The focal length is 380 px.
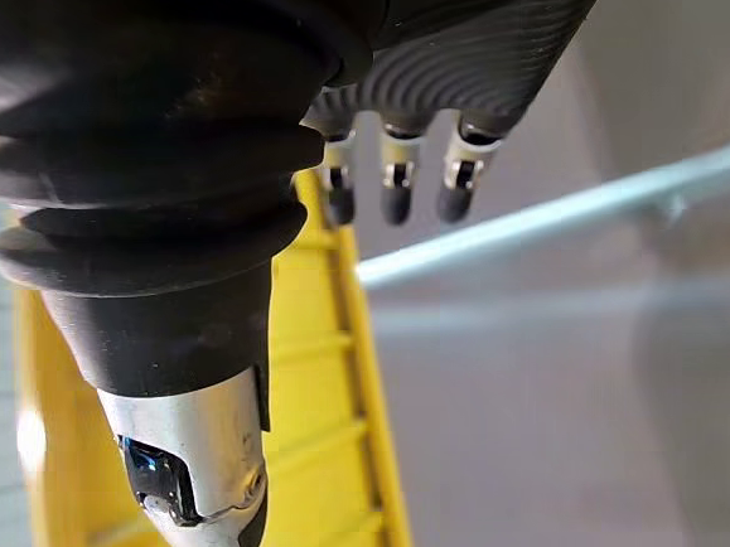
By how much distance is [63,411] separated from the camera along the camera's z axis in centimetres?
12.8

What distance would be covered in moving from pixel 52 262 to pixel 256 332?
3.1 cm

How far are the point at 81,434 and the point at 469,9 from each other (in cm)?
17.1

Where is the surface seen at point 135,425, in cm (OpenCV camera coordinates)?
(-3.9, 2.6, 6.2)

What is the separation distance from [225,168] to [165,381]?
3.6cm

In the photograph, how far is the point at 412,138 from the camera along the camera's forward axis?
136mm

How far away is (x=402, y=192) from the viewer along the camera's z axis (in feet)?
0.56

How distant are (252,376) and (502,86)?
0.296 ft

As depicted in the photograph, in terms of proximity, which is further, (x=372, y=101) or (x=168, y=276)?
(x=372, y=101)

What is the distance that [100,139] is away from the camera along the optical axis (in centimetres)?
4.4

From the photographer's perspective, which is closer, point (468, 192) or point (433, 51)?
point (433, 51)

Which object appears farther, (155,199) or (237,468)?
(237,468)

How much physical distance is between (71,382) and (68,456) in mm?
26

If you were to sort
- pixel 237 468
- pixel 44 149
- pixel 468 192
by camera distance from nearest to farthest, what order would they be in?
pixel 44 149, pixel 237 468, pixel 468 192

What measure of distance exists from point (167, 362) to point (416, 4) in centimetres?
7.3

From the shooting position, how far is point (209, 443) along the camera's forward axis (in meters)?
0.07

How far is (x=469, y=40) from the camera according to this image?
79 millimetres

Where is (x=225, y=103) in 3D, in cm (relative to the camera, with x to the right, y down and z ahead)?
(-1.8, -2.2, 5.0)

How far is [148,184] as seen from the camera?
0.05 meters

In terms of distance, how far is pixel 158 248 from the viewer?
5.1cm

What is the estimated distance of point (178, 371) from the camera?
6.0 centimetres

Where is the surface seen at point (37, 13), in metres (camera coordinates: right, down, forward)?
(-0.030, -0.024, 0.033)

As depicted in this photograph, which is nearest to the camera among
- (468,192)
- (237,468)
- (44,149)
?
(44,149)
